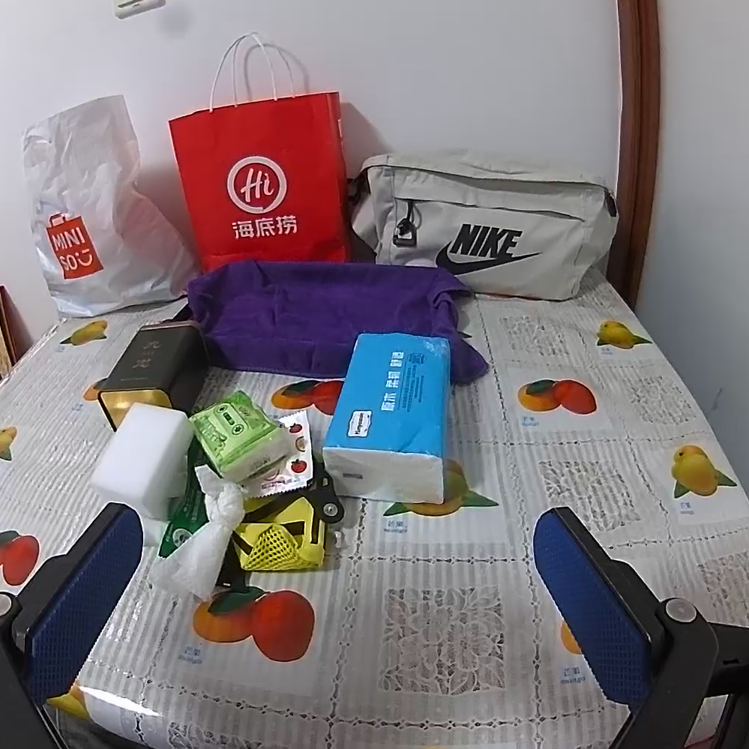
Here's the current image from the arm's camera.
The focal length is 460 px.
By true physical size, the smaller of the green tissue pack @ (241,437) and the blue tissue pack @ (392,413) is the green tissue pack.
Pushing the white sponge block @ (143,457) to the purple towel @ (322,316) moves it, in depth from the camera, farther
For the knotted white plastic bag @ (209,534) versus the purple towel @ (322,316) in the camera frame, the vertical direction is down.
compared to the knotted white plastic bag @ (209,534), the purple towel @ (322,316) is more to the right in this shot.
